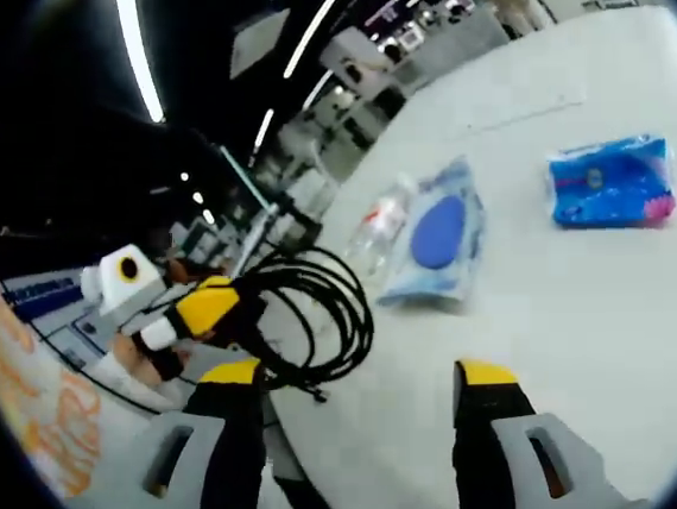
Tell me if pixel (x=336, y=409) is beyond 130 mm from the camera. Yes
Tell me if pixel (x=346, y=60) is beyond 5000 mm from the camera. No
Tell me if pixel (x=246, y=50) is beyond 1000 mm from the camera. Yes
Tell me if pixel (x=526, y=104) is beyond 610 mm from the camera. No
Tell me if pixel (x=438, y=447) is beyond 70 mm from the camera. Yes
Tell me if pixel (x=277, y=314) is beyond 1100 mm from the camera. No
